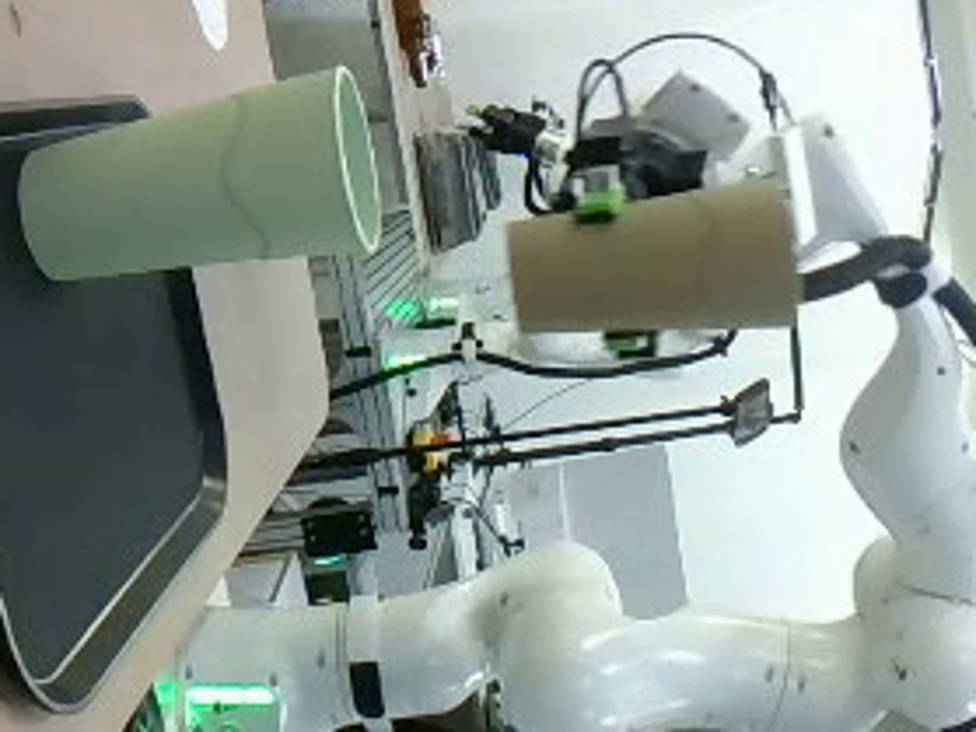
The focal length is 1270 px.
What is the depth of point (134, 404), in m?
0.683
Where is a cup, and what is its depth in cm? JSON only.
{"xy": [260, 173], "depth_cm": 53.6}
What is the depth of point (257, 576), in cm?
254.1
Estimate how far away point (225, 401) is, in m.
0.869
